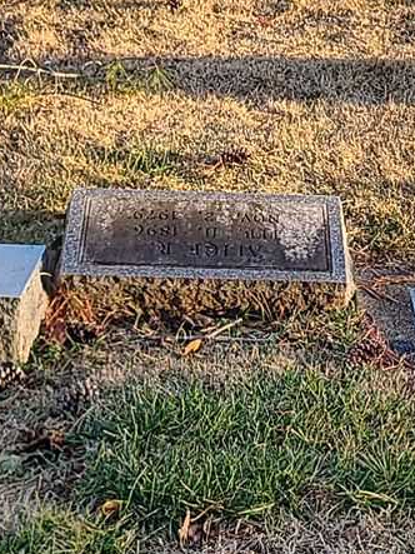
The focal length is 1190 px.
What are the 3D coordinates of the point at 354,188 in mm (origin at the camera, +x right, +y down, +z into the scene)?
(623, -377, 5024)

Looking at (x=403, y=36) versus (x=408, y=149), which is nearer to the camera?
(x=408, y=149)

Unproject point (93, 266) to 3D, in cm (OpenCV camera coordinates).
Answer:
(-38, -3, 393)

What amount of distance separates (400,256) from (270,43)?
3036 millimetres

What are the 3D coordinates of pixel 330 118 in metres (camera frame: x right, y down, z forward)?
(0.61, -0.79, 5.88)

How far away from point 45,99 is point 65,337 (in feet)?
8.39

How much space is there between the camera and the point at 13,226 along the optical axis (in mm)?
4602

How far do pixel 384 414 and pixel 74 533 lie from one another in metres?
0.94

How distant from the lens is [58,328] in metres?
3.81

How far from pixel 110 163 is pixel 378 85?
6.21 feet

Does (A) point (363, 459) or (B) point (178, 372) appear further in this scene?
(B) point (178, 372)

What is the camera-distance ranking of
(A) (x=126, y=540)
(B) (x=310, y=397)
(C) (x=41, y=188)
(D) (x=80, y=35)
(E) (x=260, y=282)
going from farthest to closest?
1. (D) (x=80, y=35)
2. (C) (x=41, y=188)
3. (E) (x=260, y=282)
4. (B) (x=310, y=397)
5. (A) (x=126, y=540)

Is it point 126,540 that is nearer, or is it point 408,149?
point 126,540

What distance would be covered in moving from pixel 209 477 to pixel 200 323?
1089mm

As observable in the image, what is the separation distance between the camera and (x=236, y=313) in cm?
395

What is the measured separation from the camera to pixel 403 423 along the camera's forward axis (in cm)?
314

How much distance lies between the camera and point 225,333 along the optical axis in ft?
12.6

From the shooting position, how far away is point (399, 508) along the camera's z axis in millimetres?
2858

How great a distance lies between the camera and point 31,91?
20.3ft

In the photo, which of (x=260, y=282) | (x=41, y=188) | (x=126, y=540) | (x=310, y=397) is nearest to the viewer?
(x=126, y=540)

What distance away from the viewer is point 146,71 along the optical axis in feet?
21.8

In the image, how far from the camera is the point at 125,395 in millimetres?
3268

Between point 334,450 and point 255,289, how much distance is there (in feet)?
3.24
